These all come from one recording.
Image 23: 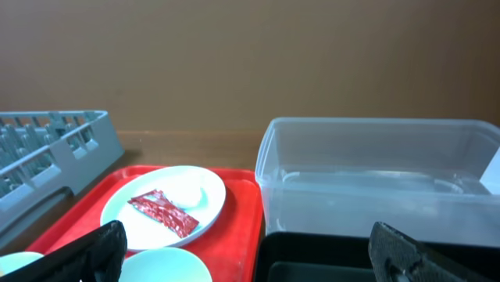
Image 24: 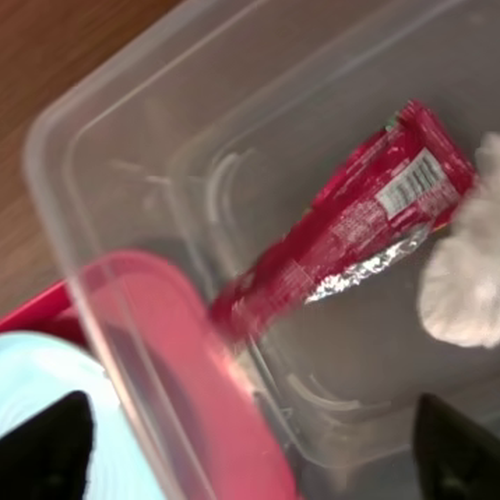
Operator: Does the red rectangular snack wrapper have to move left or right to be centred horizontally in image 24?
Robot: left
